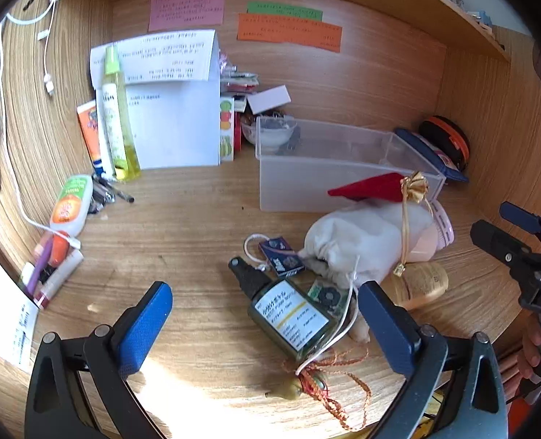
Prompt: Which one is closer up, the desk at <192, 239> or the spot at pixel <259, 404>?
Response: The spot at pixel <259, 404>.

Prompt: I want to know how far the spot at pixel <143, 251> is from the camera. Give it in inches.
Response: 8.0 in.

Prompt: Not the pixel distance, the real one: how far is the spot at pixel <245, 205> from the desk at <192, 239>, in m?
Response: 0.081 m.

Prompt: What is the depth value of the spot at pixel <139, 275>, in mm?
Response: 180 mm.

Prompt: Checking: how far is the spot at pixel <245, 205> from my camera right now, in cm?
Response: 27.3 cm.

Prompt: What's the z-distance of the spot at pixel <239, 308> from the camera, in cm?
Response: 17.0 cm.

